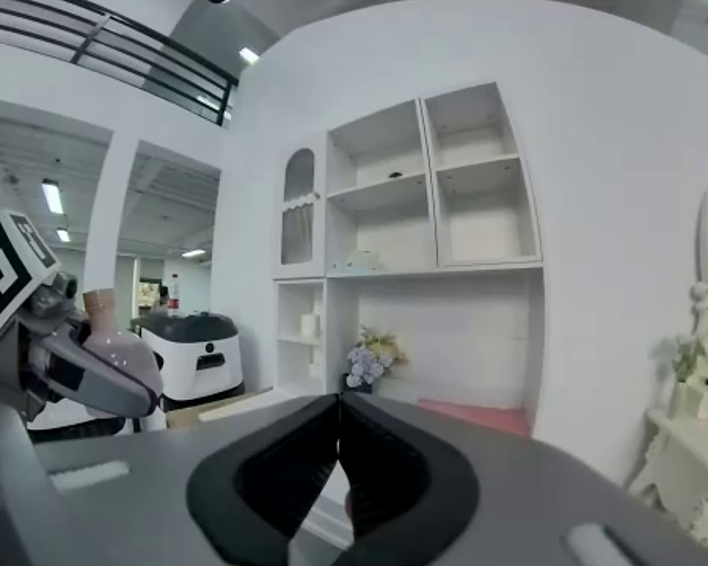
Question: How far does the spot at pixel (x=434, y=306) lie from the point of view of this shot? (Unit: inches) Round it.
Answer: approximately 36 inches

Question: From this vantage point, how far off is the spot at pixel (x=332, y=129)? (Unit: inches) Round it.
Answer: approximately 34 inches

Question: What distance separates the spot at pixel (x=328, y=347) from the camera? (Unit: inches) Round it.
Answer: approximately 35 inches

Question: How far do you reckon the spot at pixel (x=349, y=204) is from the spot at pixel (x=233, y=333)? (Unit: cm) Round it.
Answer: approximately 93 centimeters

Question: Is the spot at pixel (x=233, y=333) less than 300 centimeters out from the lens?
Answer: yes

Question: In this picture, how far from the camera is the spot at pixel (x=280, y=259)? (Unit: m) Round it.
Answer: approximately 0.99 meters

